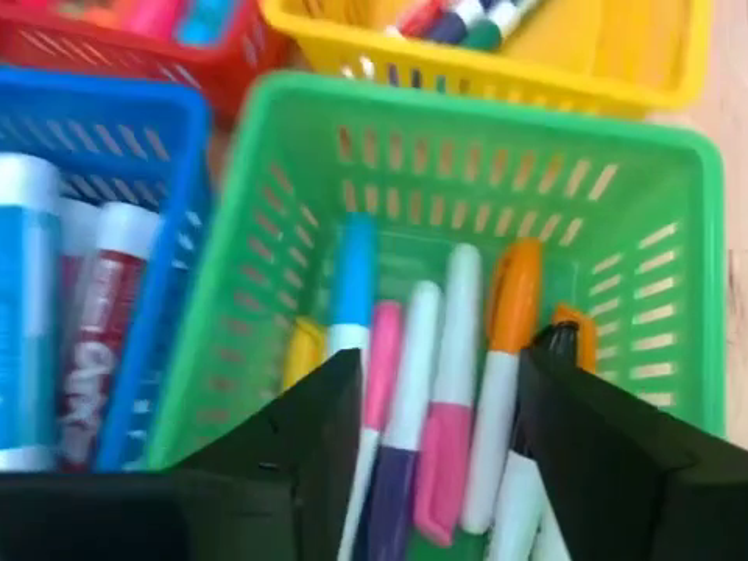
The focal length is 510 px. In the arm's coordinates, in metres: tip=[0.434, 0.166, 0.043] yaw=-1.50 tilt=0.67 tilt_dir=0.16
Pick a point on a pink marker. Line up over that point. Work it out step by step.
Pink marker: at (443, 469)
Where the gripper would land: (444, 392)
Error right in the image ~ 0.000 m
Error up in the image ~ -0.021 m
Image right, in the arm's axes = (cos(yaw), sin(yaw)) = (cos(-1.50), sin(-1.50)) = (0.071, -0.997)
Image up, in the arm's axes = (-sin(yaw), cos(yaw)) = (0.997, 0.071)
Move = error right * image right + error up * image up = 0.000 * (0.071, -0.997) + (-0.021) * (0.997, 0.071) = (-0.021, -0.001) m
Target = tip + move = (0.434, 0.166) + (-0.021, -0.001) = (0.413, 0.165) m
Distance to move = sqrt((-0.021)**2 + (-0.001)**2) = 0.021 m
Already lined up (within 0.02 m)? 0.021 >= 0.02, so no
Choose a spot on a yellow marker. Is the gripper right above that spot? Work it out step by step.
Yellow marker: at (307, 345)
Where the gripper would land: (444, 392)
Error right in the image ~ -0.039 m
Error up in the image ~ 0.014 m
Image right, in the arm's axes = (cos(yaw), sin(yaw)) = (cos(-1.50), sin(-1.50)) = (0.071, -0.997)
Image up, in the arm's axes = (-sin(yaw), cos(yaw)) = (0.997, 0.071)
Move = error right * image right + error up * image up = -0.039 * (0.071, -0.997) + 0.014 * (0.997, 0.071) = (0.011, 0.040) m
Target = tip + move = (0.434, 0.166) + (0.011, 0.040) = (0.445, 0.206) m
Distance to move = sqrt(0.011**2 + 0.040**2) = 0.041 m
Lined up (within 0.02 m)? 0.041 >= 0.02, so no
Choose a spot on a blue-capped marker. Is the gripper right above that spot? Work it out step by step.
Blue-capped marker: at (352, 295)
Where the gripper would land: (444, 392)
Error right in the image ~ -0.026 m
Error up in the image ~ 0.028 m
Image right, in the arm's axes = (cos(yaw), sin(yaw)) = (cos(-1.50), sin(-1.50)) = (0.071, -0.997)
Image up, in the arm's axes = (-sin(yaw), cos(yaw)) = (0.997, 0.071)
Move = error right * image right + error up * image up = -0.026 * (0.071, -0.997) + 0.028 * (0.997, 0.071) = (0.026, 0.028) m
Target = tip + move = (0.434, 0.166) + (0.026, 0.028) = (0.460, 0.194) m
Distance to move = sqrt(0.026**2 + 0.028**2) = 0.038 m
Lined up (within 0.02 m)? 0.038 >= 0.02, so no
